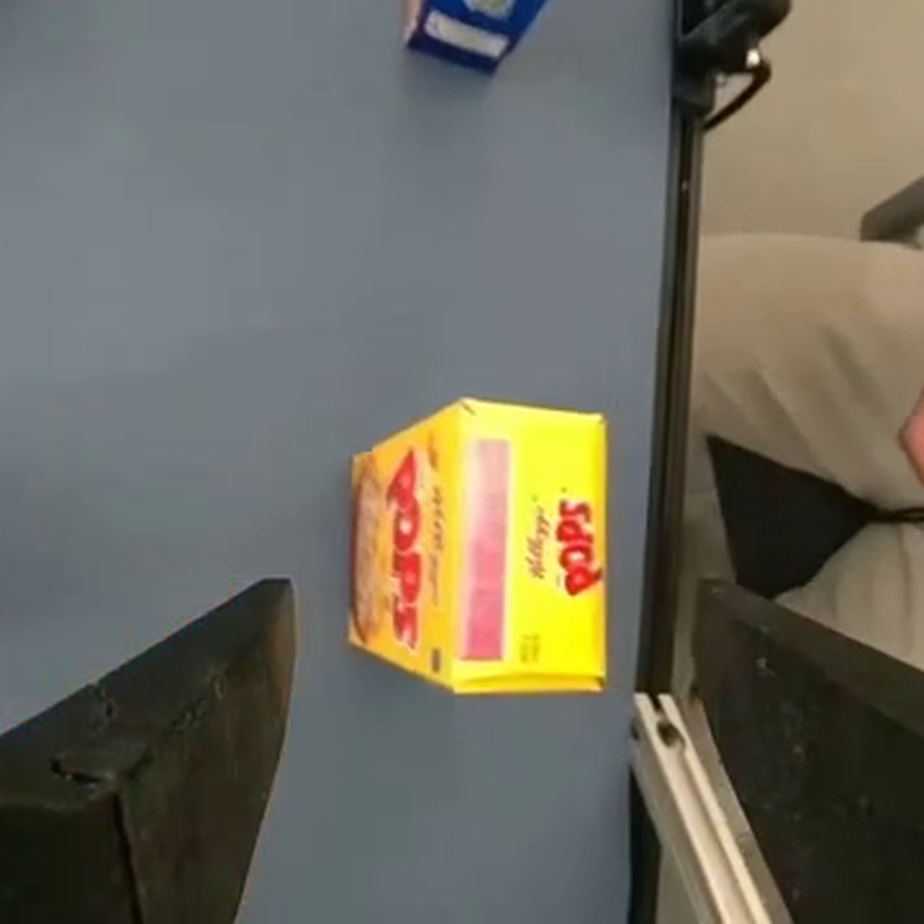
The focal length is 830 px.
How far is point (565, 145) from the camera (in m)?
0.374
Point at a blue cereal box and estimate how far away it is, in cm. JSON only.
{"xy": [483, 39], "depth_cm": 33.9}
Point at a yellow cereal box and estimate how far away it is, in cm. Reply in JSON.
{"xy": [478, 491], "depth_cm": 19.5}
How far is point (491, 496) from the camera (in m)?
0.195
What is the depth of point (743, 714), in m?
0.092
